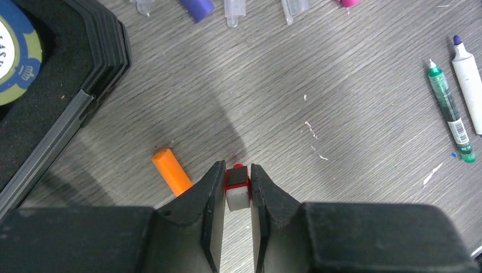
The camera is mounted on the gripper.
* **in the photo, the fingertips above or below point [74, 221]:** above
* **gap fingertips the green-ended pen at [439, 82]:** 177 mm
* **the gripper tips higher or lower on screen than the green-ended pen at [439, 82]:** lower
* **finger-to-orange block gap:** 42 mm
